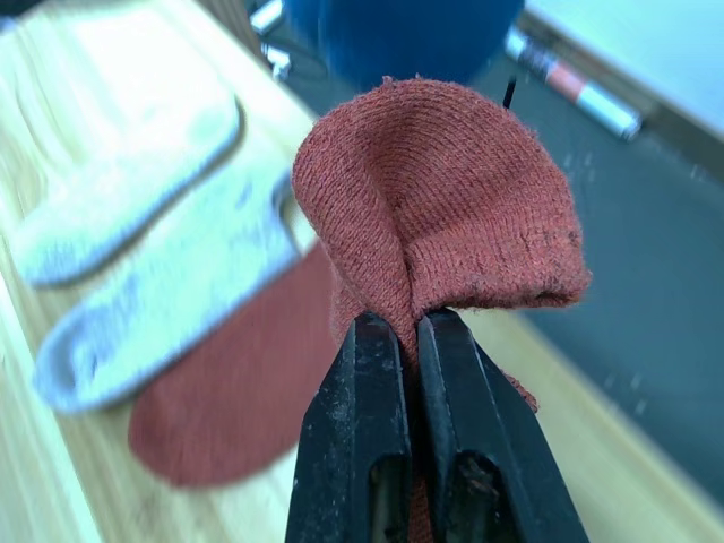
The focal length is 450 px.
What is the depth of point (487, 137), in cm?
9.6
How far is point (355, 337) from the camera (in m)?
0.079
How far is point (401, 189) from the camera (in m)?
0.102
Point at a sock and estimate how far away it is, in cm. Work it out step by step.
Location: (76, 229)
Endpoints: (22, 276), (229, 92)
Apparent span = sqrt((229 - 22)**2 + (276 - 92)**2) = 277 px
Physical span ~ 18.3 cm
Distance = focal length * physical span / apparent span = 450 * 18.3 / 277 = 29.7 cm
